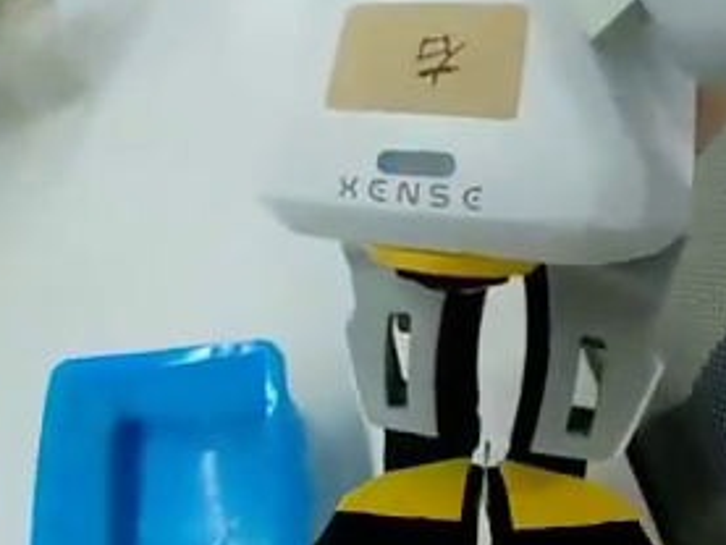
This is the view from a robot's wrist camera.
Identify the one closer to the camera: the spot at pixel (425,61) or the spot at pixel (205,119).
the spot at pixel (425,61)
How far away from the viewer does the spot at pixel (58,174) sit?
42.8 centimetres
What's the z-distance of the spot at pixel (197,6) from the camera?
61.0 centimetres
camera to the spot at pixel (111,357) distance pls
24.1 centimetres
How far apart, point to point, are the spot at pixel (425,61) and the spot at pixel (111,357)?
22.9 centimetres
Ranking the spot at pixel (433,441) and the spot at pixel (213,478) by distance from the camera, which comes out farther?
the spot at pixel (213,478)
